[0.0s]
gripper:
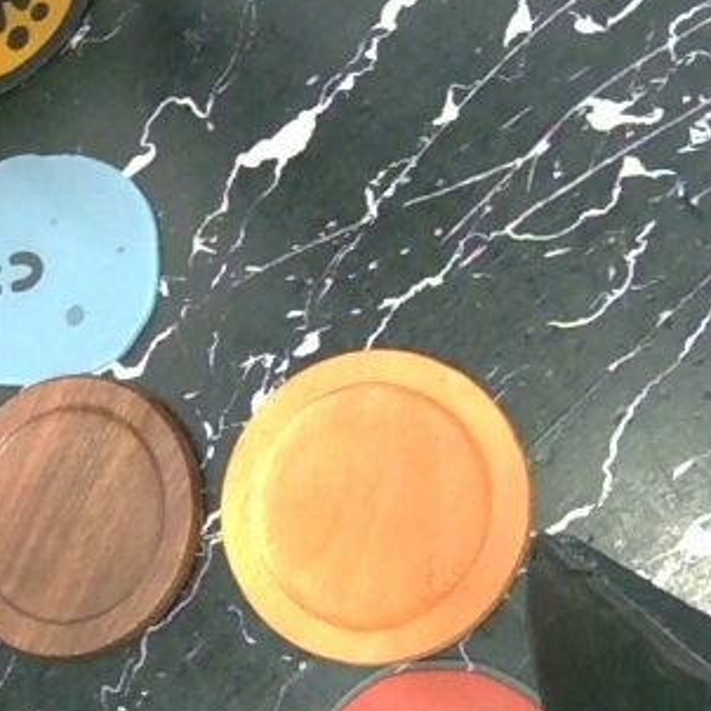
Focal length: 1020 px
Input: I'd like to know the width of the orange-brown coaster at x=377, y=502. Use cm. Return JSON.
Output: {"estimate_cm": 8.9}
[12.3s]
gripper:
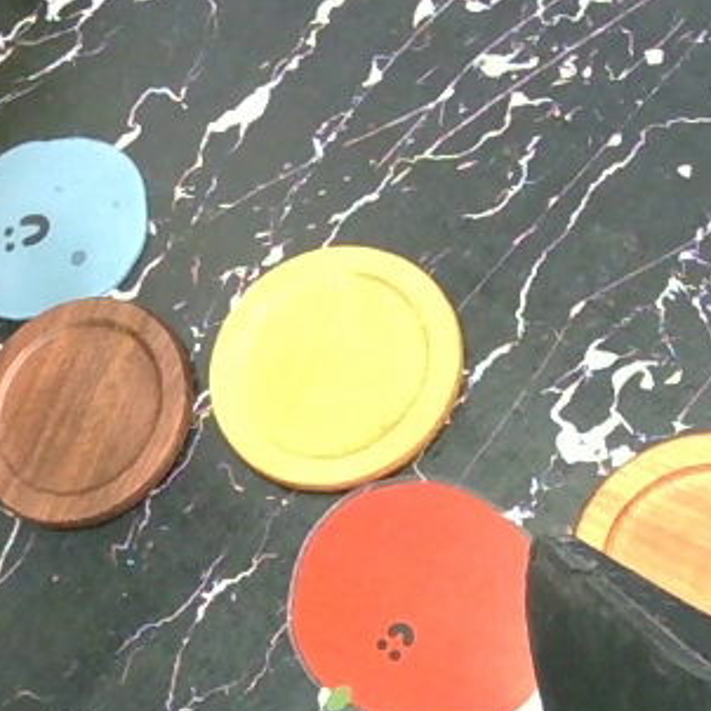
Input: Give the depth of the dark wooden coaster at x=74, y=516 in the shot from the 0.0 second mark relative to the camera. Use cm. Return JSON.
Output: {"estimate_cm": 32.0}
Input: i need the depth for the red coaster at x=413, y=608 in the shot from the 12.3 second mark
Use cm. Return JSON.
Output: {"estimate_cm": 32.4}
